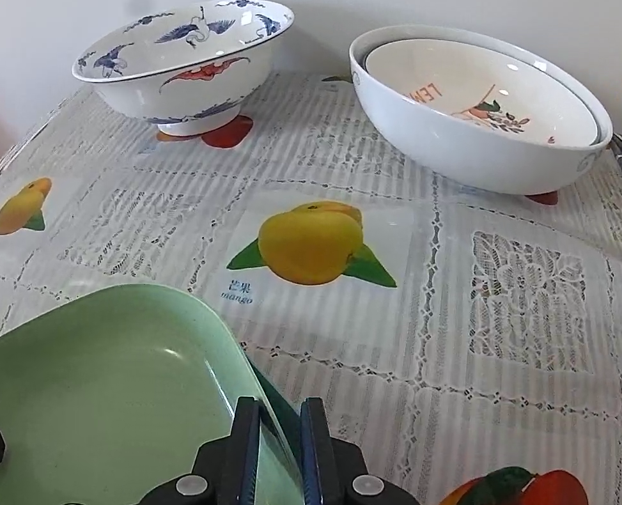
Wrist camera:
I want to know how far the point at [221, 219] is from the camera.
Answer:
23.6 cm.
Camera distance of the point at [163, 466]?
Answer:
13.1 cm.
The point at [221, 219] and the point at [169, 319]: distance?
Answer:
9.2 cm.
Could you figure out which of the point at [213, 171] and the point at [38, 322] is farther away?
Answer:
The point at [213, 171].
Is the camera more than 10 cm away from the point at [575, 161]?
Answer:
Yes.
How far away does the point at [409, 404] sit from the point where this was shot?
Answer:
16.4 cm.
